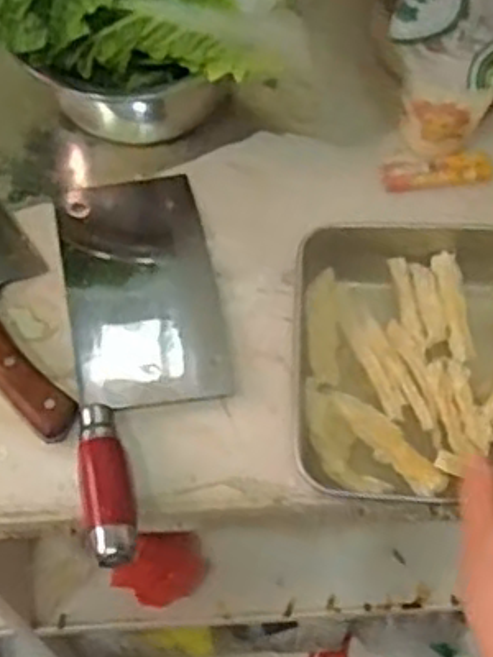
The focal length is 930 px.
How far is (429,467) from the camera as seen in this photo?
548mm

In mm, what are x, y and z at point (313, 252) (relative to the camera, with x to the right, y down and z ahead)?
(41, -47, 612)

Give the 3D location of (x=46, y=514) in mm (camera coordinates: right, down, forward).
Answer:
(-122, 114, 553)

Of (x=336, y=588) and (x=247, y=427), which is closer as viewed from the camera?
(x=247, y=427)

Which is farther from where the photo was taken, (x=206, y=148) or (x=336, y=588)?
(x=336, y=588)

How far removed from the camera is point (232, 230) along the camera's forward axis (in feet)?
2.191

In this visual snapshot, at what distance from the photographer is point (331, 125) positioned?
74.8 cm

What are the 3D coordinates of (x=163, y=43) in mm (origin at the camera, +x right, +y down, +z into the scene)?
(-54, -177, 614)

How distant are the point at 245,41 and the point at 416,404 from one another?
0.256 metres

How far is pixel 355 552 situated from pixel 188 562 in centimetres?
15.3

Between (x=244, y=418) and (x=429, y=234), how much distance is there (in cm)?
17.0

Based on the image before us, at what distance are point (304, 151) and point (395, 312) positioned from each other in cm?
15.7

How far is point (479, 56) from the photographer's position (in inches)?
24.73

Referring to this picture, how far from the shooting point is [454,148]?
67.6 centimetres

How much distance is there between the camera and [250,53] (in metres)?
0.633

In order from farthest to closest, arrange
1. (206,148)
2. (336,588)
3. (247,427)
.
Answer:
(336,588) → (206,148) → (247,427)

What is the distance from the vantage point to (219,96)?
27.62 inches

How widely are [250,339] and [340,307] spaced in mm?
64

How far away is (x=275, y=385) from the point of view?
0.612 meters

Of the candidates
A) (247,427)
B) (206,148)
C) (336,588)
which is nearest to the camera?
(247,427)

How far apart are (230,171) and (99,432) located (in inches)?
9.01

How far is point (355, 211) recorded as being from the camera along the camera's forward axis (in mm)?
679
